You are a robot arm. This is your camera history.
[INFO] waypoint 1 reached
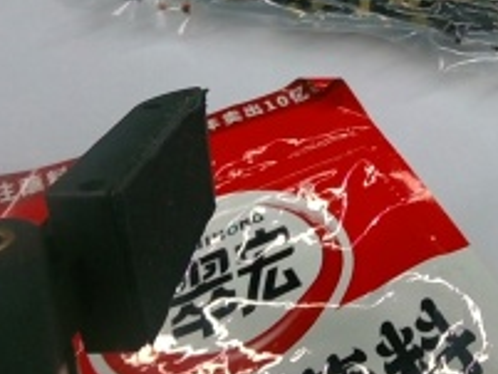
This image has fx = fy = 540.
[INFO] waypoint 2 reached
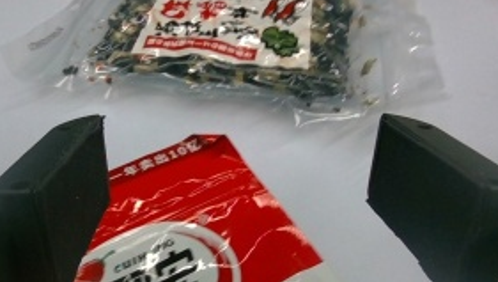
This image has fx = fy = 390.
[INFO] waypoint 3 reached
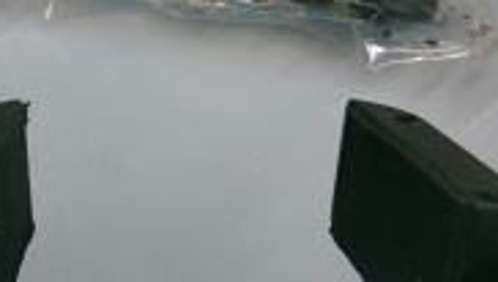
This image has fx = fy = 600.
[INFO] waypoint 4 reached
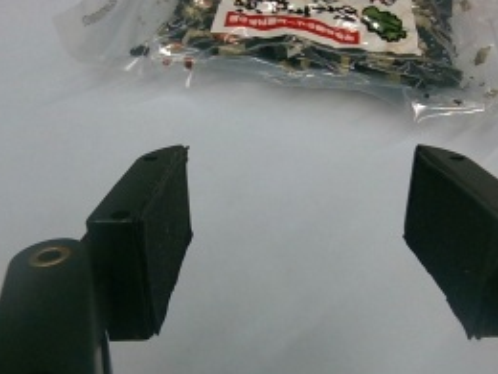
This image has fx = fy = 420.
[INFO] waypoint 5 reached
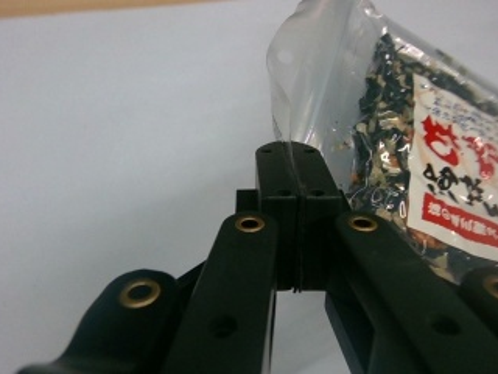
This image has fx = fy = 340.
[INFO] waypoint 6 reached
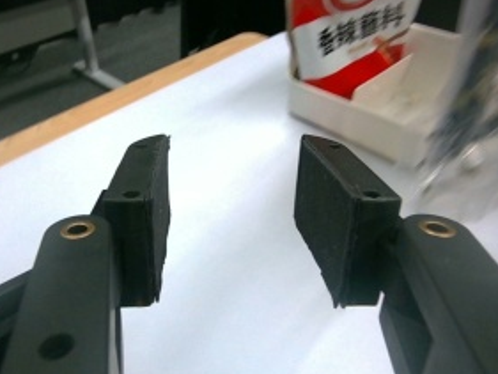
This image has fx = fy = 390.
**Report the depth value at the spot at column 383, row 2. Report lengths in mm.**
417 millimeters

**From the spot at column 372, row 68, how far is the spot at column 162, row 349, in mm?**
376 millimeters

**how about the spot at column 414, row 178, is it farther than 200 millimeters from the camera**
yes

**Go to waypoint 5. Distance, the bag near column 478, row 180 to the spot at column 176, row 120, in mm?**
164 millimeters

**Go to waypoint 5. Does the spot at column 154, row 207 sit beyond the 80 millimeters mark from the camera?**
yes

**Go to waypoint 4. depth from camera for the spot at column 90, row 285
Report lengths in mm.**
68 millimeters

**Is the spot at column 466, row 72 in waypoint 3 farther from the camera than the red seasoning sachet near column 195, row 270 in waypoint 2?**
yes

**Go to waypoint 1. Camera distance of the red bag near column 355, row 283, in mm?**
171 millimeters

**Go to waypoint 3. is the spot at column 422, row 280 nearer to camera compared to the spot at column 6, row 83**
yes

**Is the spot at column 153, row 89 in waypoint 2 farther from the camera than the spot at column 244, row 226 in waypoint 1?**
yes

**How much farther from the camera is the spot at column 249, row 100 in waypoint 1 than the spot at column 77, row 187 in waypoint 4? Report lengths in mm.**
40 millimeters

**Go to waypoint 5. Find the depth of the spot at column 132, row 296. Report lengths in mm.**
62 millimeters

